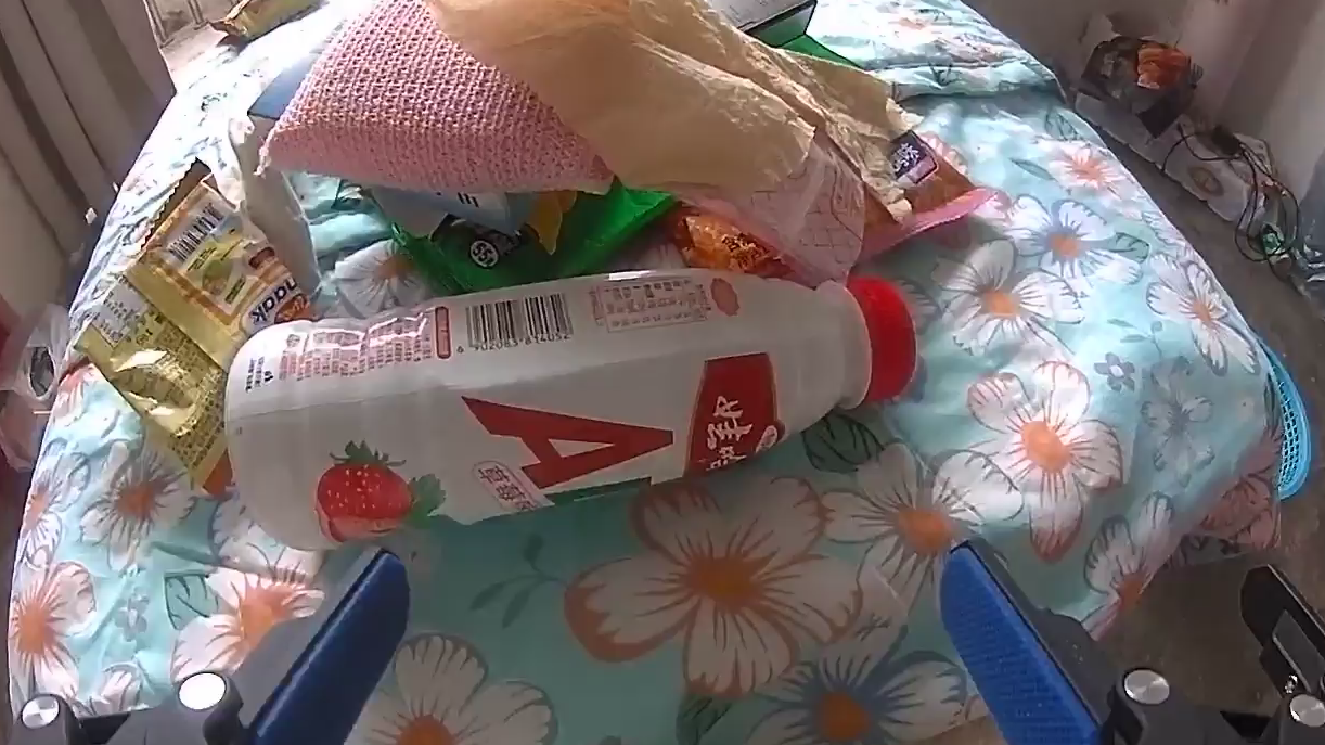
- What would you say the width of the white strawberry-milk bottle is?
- Looks like 2.2 inches.
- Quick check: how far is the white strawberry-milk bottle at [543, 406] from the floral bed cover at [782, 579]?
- They're about 3.2 inches apart.
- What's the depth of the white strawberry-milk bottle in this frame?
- The white strawberry-milk bottle sits about 6.3 inches away.
